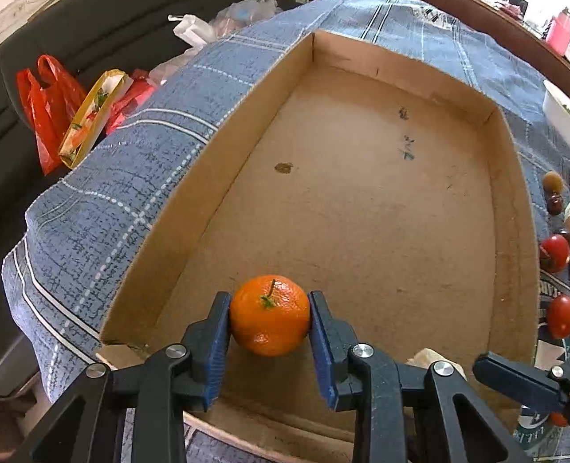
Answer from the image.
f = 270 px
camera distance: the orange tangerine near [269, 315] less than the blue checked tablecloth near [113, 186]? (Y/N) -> Y
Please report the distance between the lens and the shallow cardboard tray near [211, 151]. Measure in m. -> 0.137 m
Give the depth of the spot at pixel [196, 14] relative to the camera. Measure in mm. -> 754 mm
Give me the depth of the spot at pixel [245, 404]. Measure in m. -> 0.112 m
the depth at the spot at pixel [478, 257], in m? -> 0.152 m
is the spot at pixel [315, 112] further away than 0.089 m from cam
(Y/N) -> Y
